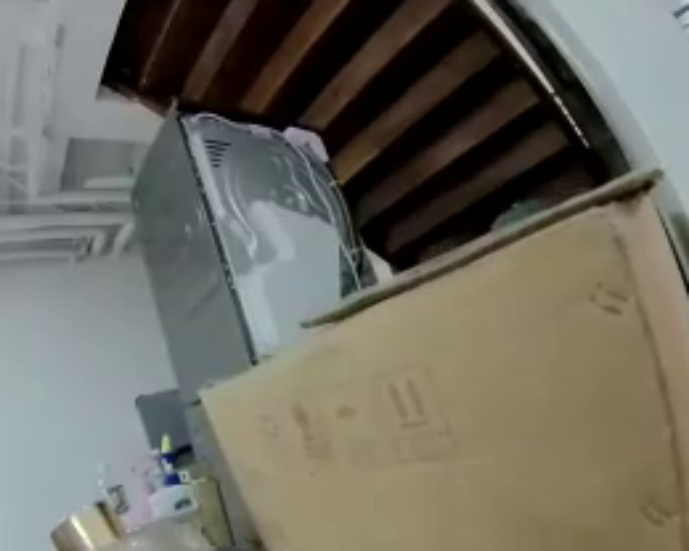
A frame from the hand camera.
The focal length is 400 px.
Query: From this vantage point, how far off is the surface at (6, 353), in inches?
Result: 72.9 in
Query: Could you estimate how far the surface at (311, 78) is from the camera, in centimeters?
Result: 183.3 cm
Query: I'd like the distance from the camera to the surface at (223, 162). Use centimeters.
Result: 113.7 cm
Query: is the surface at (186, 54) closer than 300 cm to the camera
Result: yes
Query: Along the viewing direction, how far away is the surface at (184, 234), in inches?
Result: 44.0 in
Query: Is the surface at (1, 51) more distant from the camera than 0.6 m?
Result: yes
